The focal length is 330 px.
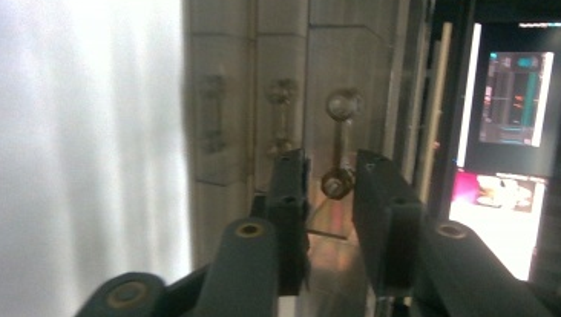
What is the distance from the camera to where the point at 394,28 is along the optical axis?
10.1cm

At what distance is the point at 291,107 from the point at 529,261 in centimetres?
205.5

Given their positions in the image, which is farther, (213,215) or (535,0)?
(535,0)

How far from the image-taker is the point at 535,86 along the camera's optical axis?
4.621 feet

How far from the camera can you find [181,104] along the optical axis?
0.542ft

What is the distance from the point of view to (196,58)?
16.0 cm

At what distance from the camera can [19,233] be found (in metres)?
0.11

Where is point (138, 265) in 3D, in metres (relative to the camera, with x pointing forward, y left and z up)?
(0.154, 0.064, -0.049)

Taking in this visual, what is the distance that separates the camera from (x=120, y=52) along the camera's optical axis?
131mm

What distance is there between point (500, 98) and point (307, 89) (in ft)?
5.49

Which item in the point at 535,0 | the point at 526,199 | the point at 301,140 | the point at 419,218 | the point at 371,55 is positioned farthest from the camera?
the point at 526,199

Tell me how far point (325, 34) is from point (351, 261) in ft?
0.28

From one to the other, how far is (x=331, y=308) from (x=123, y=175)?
0.10m

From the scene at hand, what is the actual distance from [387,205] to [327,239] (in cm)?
6.2

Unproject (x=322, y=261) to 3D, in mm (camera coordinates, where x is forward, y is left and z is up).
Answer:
(137, -18, -42)

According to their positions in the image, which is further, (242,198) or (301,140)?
(242,198)

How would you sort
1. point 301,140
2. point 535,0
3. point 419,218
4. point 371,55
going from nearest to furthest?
point 419,218, point 371,55, point 301,140, point 535,0

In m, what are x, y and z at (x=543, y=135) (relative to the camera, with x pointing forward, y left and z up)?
(1.458, -1.204, 0.106)

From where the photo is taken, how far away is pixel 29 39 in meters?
0.10

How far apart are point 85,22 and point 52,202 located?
6.3 centimetres

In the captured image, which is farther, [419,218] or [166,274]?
[166,274]

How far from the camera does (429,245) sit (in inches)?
2.59

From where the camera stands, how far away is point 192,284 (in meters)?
0.07
